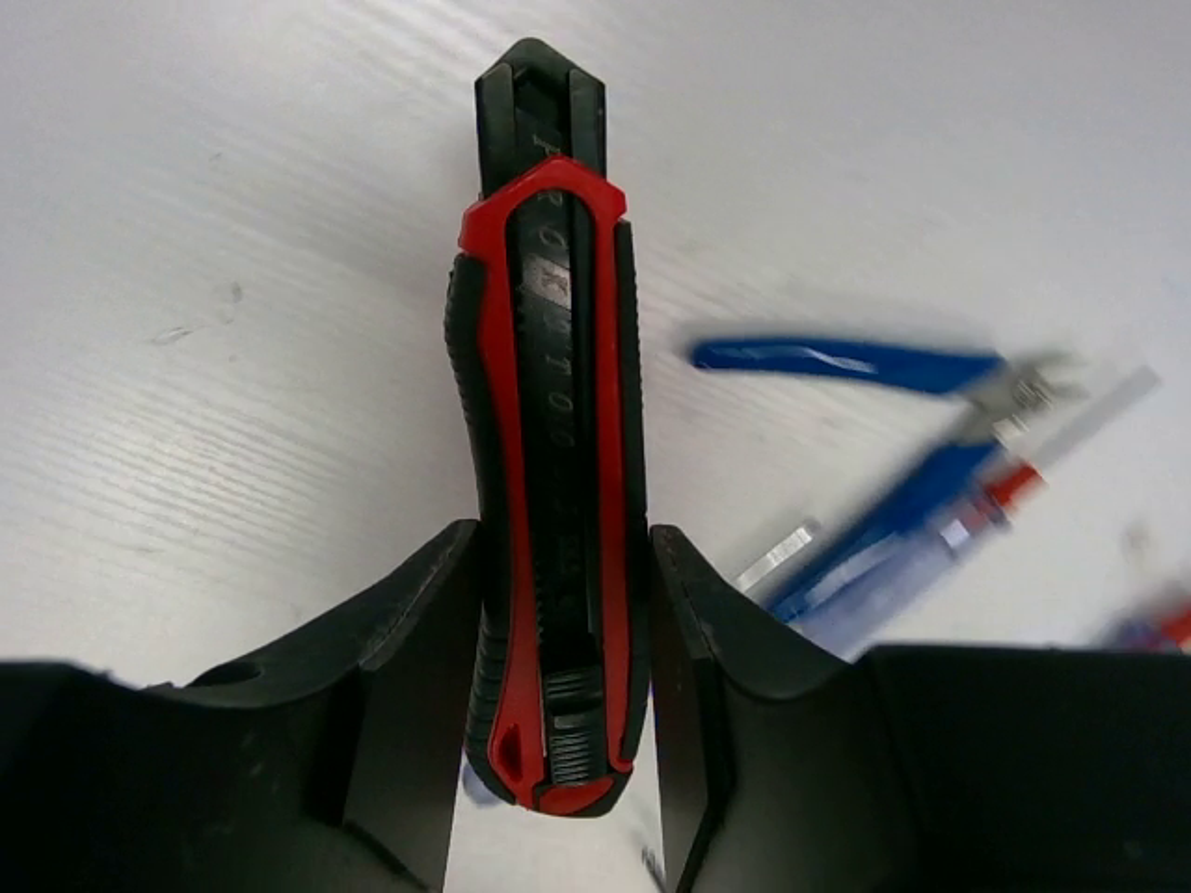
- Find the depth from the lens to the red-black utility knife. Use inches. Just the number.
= 4.5
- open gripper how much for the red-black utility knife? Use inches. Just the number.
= 1.2
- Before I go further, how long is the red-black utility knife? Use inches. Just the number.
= 5.5
